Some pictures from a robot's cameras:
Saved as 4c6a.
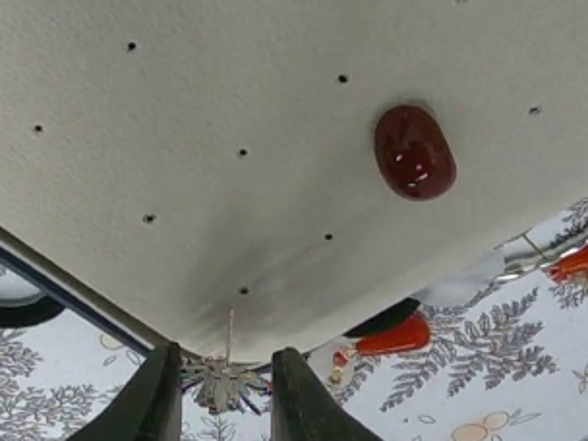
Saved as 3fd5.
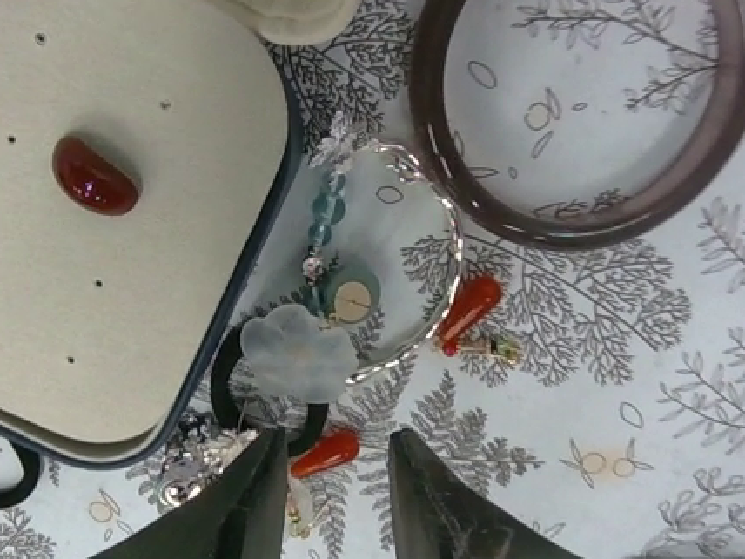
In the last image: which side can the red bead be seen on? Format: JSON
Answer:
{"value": "left"}
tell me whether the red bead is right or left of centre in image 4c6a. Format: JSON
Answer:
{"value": "right"}
